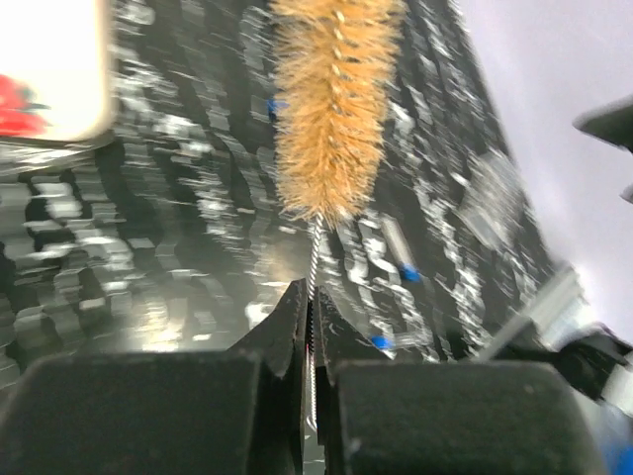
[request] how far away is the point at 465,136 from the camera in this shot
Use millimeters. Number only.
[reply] 622
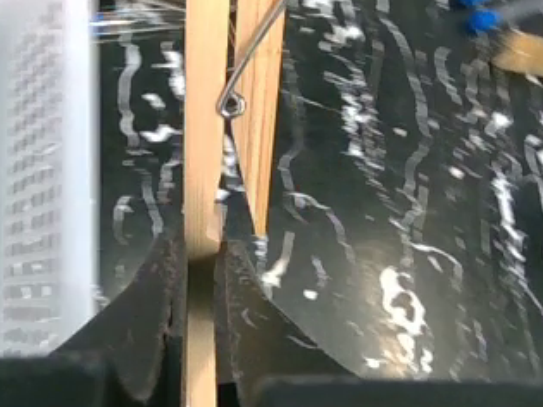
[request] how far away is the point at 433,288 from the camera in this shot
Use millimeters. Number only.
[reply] 447
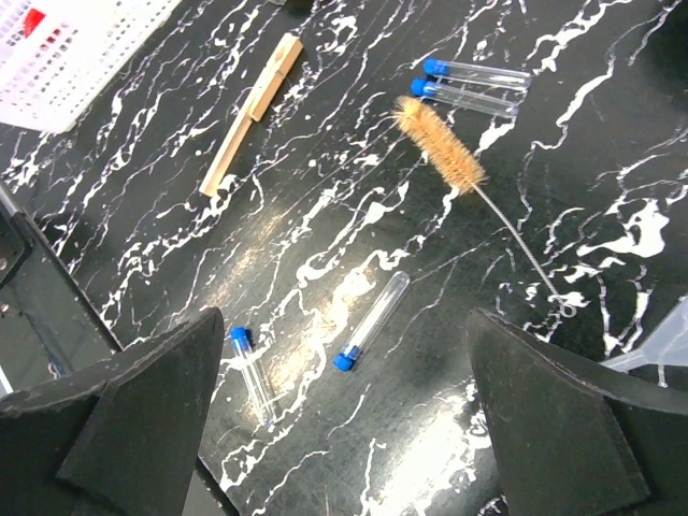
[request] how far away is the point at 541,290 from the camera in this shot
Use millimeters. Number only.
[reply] 289
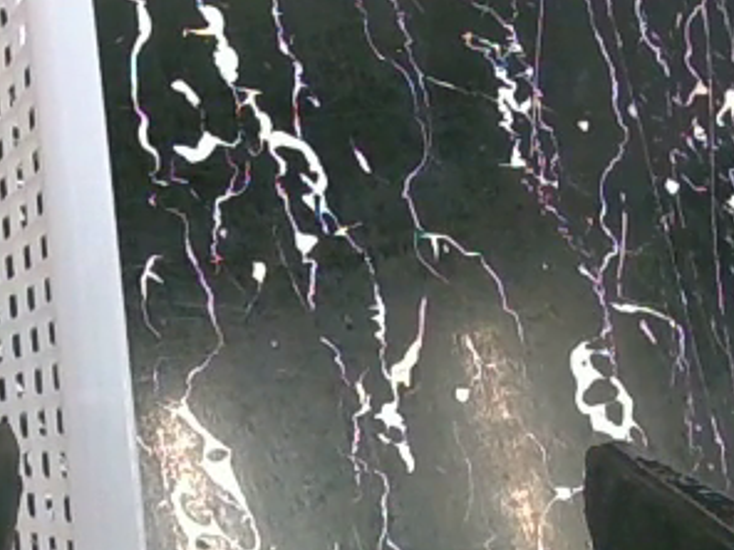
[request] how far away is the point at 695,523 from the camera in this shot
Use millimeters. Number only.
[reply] 109
